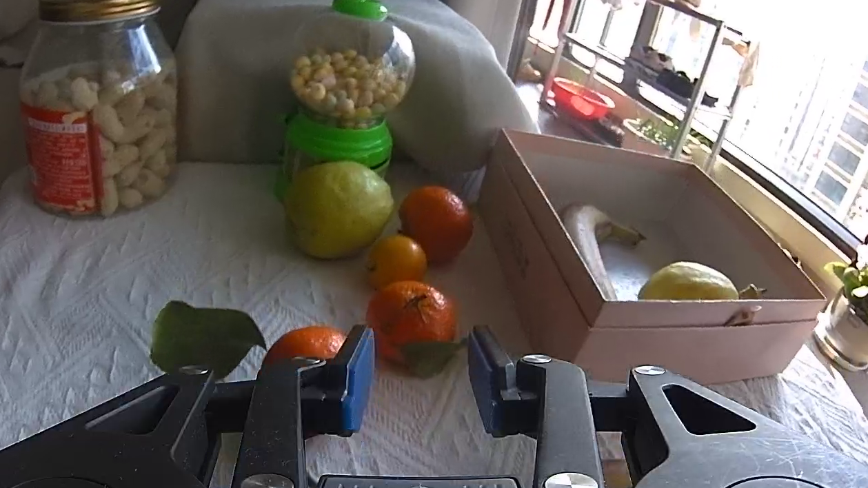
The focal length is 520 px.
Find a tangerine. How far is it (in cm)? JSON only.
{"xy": [434, 216], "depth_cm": 31.3}
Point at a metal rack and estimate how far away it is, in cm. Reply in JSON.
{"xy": [675, 104], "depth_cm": 192.3}
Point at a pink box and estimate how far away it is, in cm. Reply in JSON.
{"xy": [552, 163], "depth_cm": 39.7}
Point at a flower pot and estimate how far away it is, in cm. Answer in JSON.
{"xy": [847, 340], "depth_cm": 113.1}
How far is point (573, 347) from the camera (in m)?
0.24
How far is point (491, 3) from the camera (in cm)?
56.0
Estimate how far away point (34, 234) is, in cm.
26.5
